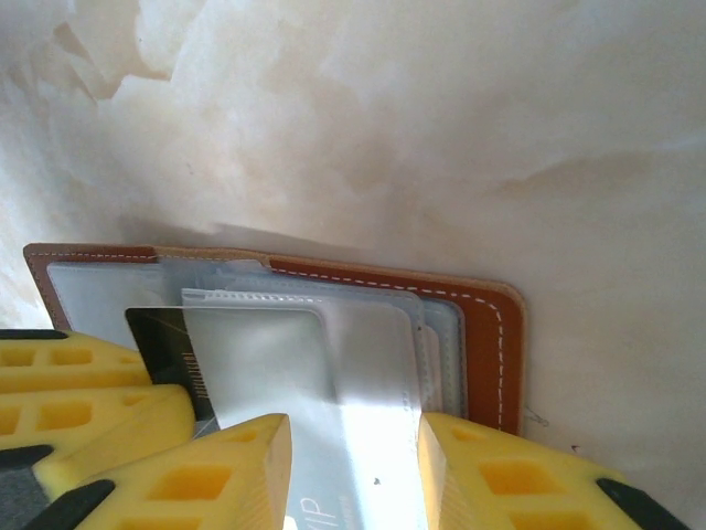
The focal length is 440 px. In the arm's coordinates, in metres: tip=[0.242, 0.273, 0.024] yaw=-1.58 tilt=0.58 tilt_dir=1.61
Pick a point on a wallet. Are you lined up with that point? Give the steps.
Wallet: at (491, 308)
Where the gripper would land: (370, 416)
Offset right in the image ≈ 0.020 m
Offset up in the image ≈ 0.032 m
Image right, in the arm's axes = (cos(yaw), sin(yaw)) = (cos(-1.58), sin(-1.58)) = (-0.009, -1.000)
Image up, in the arm's axes = (-sin(yaw), cos(yaw)) = (1.000, -0.009)
Move = offset right × image right + offset up × image up = 0.020 × (-0.009, -1.000) + 0.032 × (1.000, -0.009) = (0.032, -0.020) m
New position = tip + move = (0.242, 0.273) + (0.032, -0.020) = (0.274, 0.253) m
Length of the move = √(0.032² + (-0.020)²) = 0.038 m
Lined up (within 0.02 m)? 0.038 ≥ 0.02, so no
